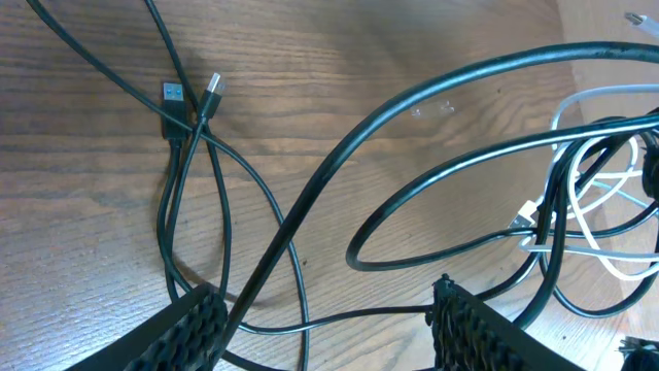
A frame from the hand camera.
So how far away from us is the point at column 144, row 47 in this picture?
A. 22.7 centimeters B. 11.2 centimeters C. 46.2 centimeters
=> A
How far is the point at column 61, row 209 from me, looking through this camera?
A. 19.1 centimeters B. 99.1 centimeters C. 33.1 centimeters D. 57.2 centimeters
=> A
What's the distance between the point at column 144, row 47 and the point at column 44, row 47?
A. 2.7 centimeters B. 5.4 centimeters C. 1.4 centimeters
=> B
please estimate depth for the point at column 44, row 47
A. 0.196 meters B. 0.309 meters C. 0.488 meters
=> A
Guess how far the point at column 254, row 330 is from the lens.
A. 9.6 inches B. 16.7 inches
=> A
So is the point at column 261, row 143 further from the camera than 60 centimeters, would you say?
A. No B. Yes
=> A
